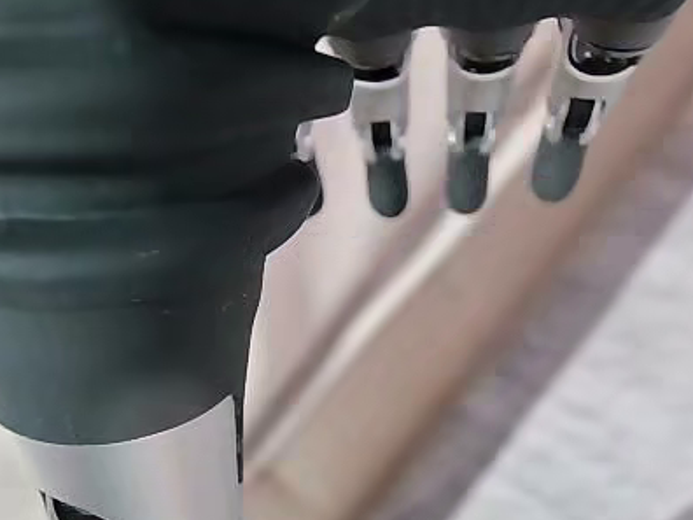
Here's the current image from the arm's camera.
**Depth of the point at 648,182 from the viewer (centimeters)? A rough figure will do. Just the number.**
67

**Which is further into the scene, the point at 247,27 or the point at 279,433?**
point at 279,433

**Who's closer to the camera, the point at 371,263 or the point at 560,156?**
point at 560,156

**Looking at this photo, what's the depth of the point at 347,365 (centimeters)? A rough figure will do. Just the number.**
41

**How far away from the viewer does the point at 496,238 sit (centimeters)? A rough figure will do. Just the number.**
47

**How far does the point at 347,365 sit from the point at 560,156 (centimeters)? A rough figure will do. Just the number.**
27

